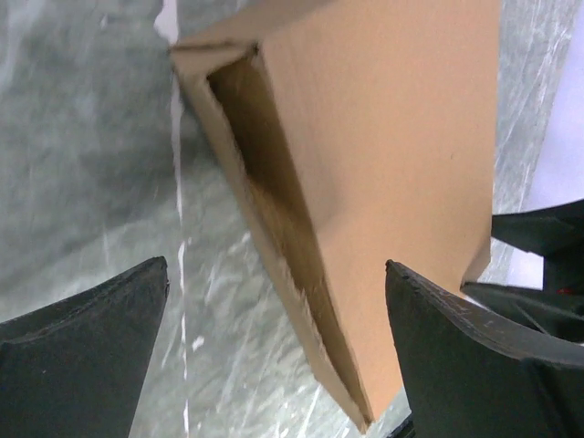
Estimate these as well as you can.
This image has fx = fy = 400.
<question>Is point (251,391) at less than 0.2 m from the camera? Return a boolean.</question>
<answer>false</answer>
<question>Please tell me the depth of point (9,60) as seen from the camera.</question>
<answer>12.9 cm, roughly.</answer>
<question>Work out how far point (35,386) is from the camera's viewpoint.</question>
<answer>Estimated at 7.2 cm.</answer>
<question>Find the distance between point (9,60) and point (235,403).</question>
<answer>~22.5 cm</answer>
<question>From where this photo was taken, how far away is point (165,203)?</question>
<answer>18.4 cm or so.</answer>
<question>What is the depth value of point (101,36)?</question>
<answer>That's 14.6 cm.</answer>
